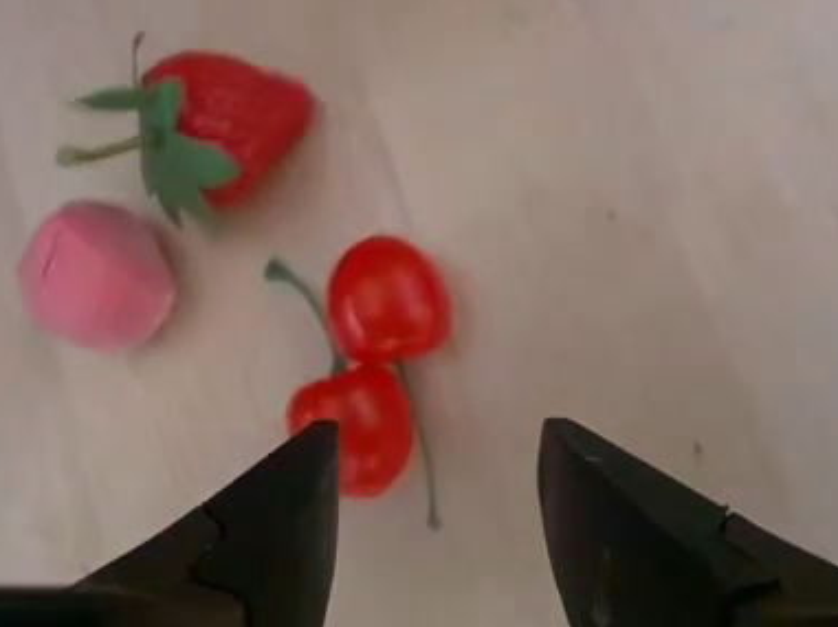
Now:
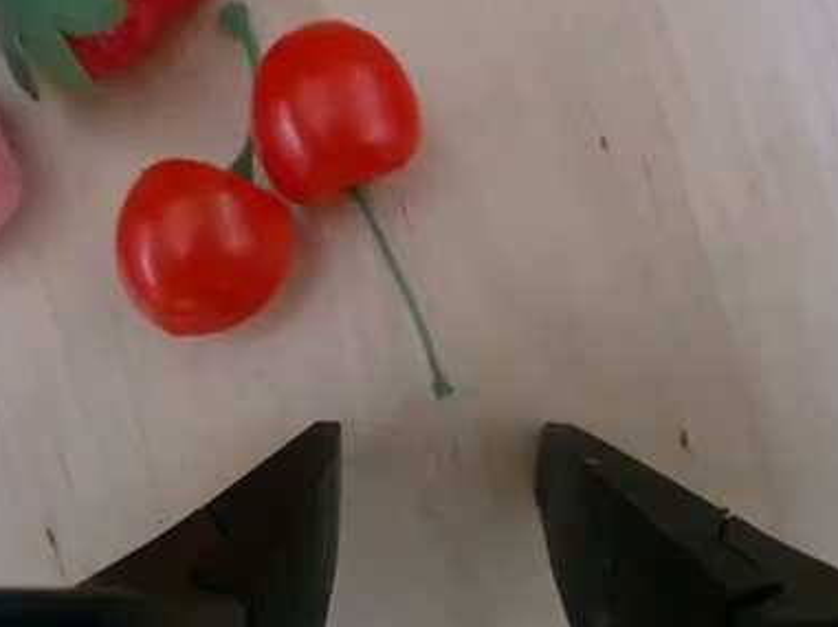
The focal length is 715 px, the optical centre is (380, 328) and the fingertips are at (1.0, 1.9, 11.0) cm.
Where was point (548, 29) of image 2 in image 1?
[562, 134]
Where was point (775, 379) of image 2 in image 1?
[770, 392]
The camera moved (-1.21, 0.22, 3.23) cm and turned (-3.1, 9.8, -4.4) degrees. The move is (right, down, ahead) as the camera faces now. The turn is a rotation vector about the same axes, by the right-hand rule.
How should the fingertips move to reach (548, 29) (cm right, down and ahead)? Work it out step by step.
In image 1: (562, 134)
Lens distortion: small
With the camera's turn undone = (562, 134) rotated by (3.1, -9.8, 4.4) degrees = (453, 108)
Disparity in x = 453 - 548 = -95 px
Pixels from centre = 453 - 380 = 73 px
Depth = (focal length · move right - pixels from centre · move ahead) / disparity = (715 · (-1.21) - 73 · 3.23) / (-95) = (-865.15 - 235.79) / (-95) = -1100.94 / (-95) = 11.6 cm
Right of the camera = (x - centre x) · depth / focal length = (548 - 380) · 11.6 / 715 = 2.7 cm
Down from the camera = (y - centre y) · depth / focal length = (29 - 328) · 11.6 / 715 = -4.9 cm
From the fingertips = (right, down, depth) - fingertips = (2.7, -4.9, 11.6) - (1.0, 1.9, 11.0) = (1.7, -6.8, 0.6) cm
Is that point where the fingertips would close? no
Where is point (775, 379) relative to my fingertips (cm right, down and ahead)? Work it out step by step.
In image 1: (770, 392)
Lens distortion: small
With the camera's turn undone = (770, 392) rotated by (3.1, -9.8, 4.4) degrees = (618, 373)
Disparity in x = 618 - 775 = -157 px
Pixels from centre = 618 - 380 = 238 px
Depth = (focal length · move right - pixels from centre · move ahead) / disparity = (715 · (-1.21) - 238 · 3.23) / (-157) = (-865.15 - 768.74) / (-157) = -1633.89 / (-157) = 10.4 cm
Right of the camera = (x - centre x) · depth / focal length = (775 - 380) · 10.4 / 715 = 5.7 cm
Down from the camera = (y - centre y) · depth / focal length = (379 - 328) · 10.4 / 715 = 0.7 cm
From the fingertips = (right, down, depth) - fingertips = (5.7, 0.7, 10.4) - (1.0, 1.9, 11.0) = (4.7, -1.2, -0.6) cm
Is that point where the fingertips would close? maybe
